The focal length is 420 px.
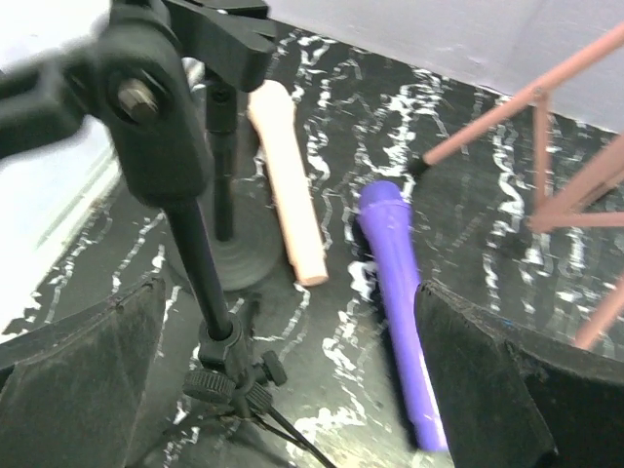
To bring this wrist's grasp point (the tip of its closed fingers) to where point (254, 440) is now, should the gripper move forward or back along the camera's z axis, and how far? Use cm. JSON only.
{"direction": "forward", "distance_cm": 15.8}

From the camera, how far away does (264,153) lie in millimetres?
436

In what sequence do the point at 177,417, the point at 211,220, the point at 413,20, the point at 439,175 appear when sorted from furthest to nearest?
the point at 413,20
the point at 439,175
the point at 211,220
the point at 177,417

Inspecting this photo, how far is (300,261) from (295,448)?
0.485 ft

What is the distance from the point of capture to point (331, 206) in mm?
435

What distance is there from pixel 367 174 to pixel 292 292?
0.17m

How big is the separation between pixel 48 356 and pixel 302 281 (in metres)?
0.30

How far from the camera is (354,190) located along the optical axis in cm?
45.2

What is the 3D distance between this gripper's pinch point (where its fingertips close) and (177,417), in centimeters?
21.6

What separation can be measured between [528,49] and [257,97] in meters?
0.35

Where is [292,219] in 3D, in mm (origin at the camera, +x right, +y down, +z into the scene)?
(-18, -13, 387)

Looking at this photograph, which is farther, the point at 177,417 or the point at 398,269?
the point at 398,269

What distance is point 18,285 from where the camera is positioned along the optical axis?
33.8cm

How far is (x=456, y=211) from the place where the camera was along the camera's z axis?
459 millimetres

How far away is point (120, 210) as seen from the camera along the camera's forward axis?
1.288 ft

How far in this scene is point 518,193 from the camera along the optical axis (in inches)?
19.23

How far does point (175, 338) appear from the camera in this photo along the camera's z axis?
33.7 centimetres

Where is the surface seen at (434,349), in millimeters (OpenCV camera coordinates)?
(37, 35, 129)

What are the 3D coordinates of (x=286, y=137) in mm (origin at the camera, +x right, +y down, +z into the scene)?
(-27, -99, 434)

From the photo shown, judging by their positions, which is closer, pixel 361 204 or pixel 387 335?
pixel 387 335

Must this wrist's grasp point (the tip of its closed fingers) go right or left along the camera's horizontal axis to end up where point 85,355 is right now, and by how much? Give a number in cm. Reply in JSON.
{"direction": "left", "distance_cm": 4.2}

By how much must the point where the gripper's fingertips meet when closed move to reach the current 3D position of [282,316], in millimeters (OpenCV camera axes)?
(-17, 52, 213)

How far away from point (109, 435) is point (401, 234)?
0.31 meters

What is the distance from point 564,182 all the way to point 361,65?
0.29 m

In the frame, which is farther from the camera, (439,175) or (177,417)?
(439,175)

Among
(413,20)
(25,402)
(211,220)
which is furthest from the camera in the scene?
(413,20)

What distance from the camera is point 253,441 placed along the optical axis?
30.6 cm
